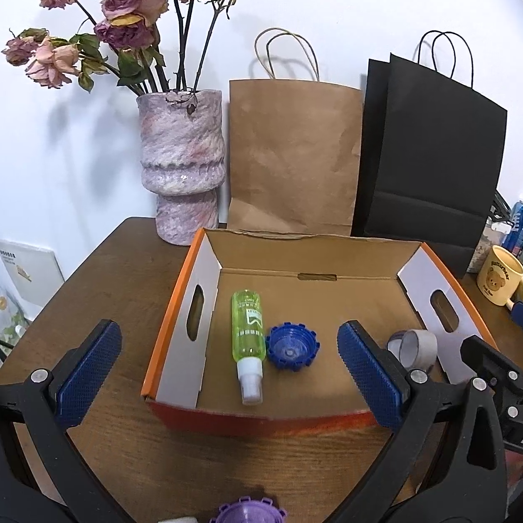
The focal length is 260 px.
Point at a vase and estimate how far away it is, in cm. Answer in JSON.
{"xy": [183, 142], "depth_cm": 30.8}
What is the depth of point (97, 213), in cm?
54.3
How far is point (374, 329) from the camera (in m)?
0.260
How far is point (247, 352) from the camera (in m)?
0.214
